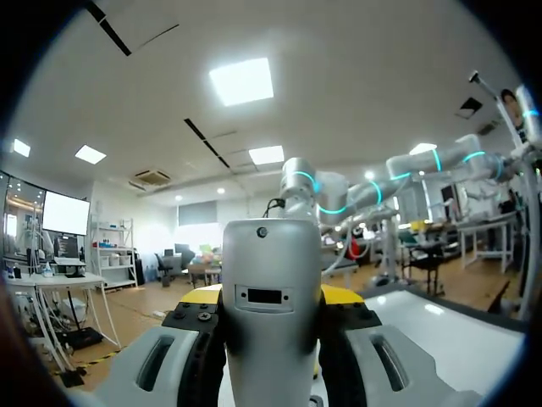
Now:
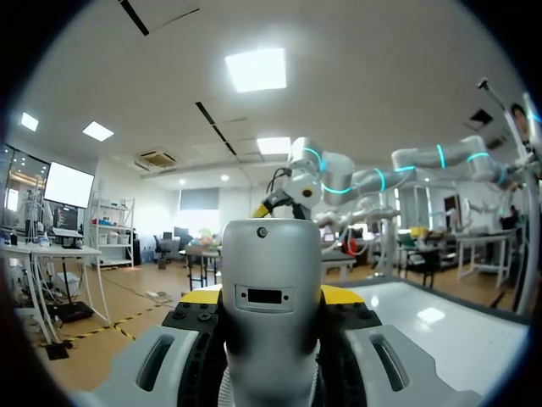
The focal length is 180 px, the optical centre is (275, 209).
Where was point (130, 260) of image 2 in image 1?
[134, 280]
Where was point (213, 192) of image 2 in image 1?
[211, 206]
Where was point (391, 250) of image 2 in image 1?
[393, 249]
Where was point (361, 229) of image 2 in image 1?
[361, 229]
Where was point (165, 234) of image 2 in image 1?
[166, 251]
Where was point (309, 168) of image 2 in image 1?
[303, 194]
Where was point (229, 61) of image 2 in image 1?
[214, 75]
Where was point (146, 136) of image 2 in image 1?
[138, 156]
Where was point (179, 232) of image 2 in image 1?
[180, 248]
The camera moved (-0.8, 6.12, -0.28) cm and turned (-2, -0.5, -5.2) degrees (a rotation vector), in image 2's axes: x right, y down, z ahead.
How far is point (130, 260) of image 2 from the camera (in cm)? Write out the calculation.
Match in image 1: (134, 280)
Lens distortion: too large to triangulate
Depth ≈ 331.2 cm
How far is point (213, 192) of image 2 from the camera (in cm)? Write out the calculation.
Match in image 1: (211, 206)
Lens distortion: small
With the camera's turn undone = (211, 206) rotated by (2, 0.5, 5.2) degrees = (213, 194)
Shift in y = 194 - 192 = 2 px, too small to triangulate
Depth ≈ 527.9 cm
